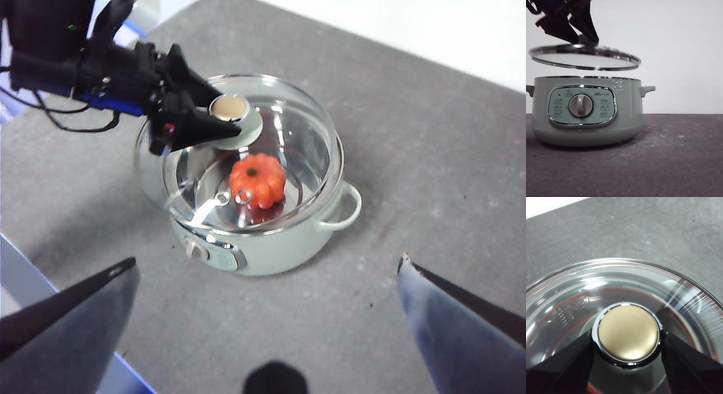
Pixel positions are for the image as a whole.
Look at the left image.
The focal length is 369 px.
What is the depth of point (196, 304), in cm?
51.5
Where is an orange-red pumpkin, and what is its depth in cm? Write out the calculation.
Location: (256, 182)
Opposite edges: (227, 182), (285, 182)
Apparent size = 285 − 227 = 58 px
True size ≈ 8.1 cm
Depth = focal length × true size ÷ apparent size = 369 × 8.1 ÷ 58 = 51.5 cm
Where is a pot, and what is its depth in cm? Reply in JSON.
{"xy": [280, 247], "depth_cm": 44.7}
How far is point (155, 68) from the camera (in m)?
0.380
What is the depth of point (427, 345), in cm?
11.2
